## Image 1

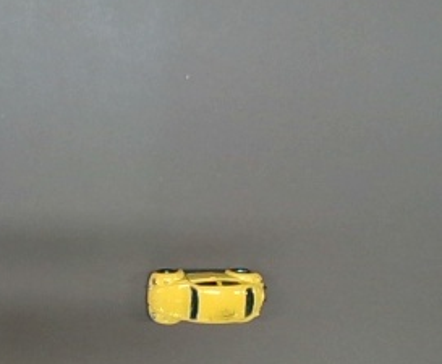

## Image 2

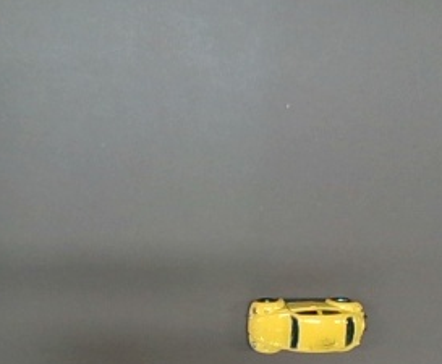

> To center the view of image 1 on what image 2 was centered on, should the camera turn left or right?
left
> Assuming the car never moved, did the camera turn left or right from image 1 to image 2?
left
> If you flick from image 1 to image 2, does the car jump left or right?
right
